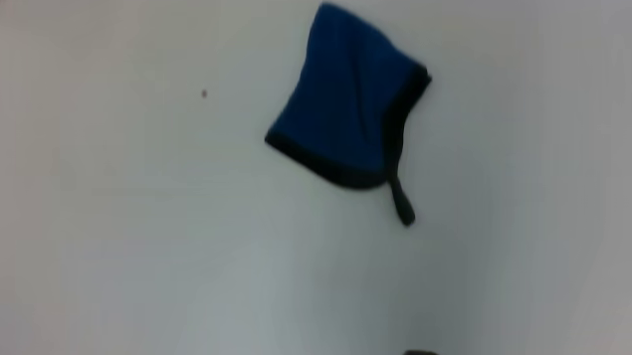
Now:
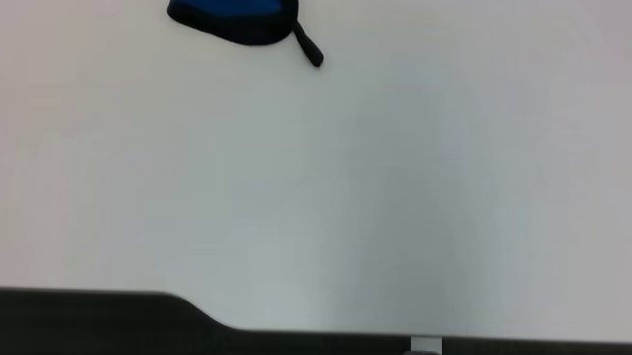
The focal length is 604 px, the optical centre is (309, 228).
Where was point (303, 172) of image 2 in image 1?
[369, 337]
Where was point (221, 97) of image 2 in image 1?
[302, 239]
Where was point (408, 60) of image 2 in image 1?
[502, 236]
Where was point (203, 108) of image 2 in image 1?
[282, 248]
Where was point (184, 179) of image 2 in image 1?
[250, 320]
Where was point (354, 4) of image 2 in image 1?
[460, 162]
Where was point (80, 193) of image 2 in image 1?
[144, 315]
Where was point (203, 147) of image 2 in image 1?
[274, 290]
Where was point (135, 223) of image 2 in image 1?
out of view
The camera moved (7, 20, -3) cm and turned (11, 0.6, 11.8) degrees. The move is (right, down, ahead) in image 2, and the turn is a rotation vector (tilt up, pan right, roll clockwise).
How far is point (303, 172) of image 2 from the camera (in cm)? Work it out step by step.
Match in image 1: (369, 337)
Lens distortion: small
Corrected for the turn = (369, 337) rotated by (-11, -0.6, -11.8) degrees = (400, 446)
Disparity in y = 446 − 172 = 274 px
Pixels from centre = 446 − 228 = 218 px
Depth = (focal length × move down − pixels from centre × move ahead) / disparity = (604 × 20 − 218 × (-3)) / 274 = (12080 − (-654)) / 274 = 12734 / 274 = 46.5 cm
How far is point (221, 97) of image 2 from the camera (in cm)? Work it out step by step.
Match in image 1: (302, 239)
Lens distortion: small
Corrected for the turn = (302, 239) rotated by (-11, -0.6, -11.8) degrees = (310, 358)
Disparity in y = 358 − 97 = 261 px
Pixels from centre = 358 − 228 = 130 px
Depth = (focal length × move down − pixels from centre × move ahead) / disparity = (604 × 20 − 130 × (-3)) / 261 = (12080 − (-390)) / 261 = 12470 / 261 = 47.8 cm
